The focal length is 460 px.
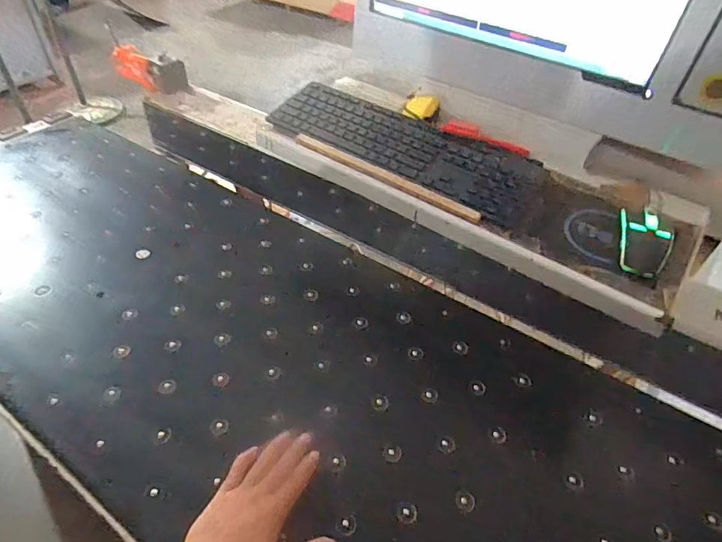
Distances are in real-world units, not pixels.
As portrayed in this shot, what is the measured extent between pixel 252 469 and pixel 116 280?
43.4cm

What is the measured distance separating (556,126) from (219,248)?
1.968 feet

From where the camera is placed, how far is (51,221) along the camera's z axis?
87.6cm

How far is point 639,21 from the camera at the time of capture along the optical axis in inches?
22.51

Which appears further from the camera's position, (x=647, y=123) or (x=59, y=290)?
(x=59, y=290)

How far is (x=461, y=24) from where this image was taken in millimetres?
716

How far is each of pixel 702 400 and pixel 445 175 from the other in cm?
54.0

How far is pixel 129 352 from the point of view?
2.171 ft

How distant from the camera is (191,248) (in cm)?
83.3

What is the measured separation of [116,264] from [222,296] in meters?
0.220

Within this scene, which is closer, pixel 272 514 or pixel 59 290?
pixel 272 514

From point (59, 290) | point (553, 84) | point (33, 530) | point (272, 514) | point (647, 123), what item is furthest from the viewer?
point (33, 530)

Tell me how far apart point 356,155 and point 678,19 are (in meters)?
0.432

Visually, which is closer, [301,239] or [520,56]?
[520,56]

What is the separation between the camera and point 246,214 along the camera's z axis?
908 millimetres

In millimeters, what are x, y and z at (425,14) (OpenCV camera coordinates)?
(104, -415, 737)

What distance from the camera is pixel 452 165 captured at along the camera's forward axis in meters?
0.657

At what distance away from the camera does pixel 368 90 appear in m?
0.840

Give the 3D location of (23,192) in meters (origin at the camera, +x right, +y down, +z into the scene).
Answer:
(-0.712, -0.165, 0.960)

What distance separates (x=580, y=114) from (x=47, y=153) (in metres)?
1.121

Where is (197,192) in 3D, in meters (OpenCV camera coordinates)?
(-0.345, -0.165, 0.960)

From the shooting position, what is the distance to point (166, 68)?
99.7cm

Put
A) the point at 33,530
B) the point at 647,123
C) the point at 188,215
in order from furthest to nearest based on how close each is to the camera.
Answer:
the point at 33,530, the point at 188,215, the point at 647,123
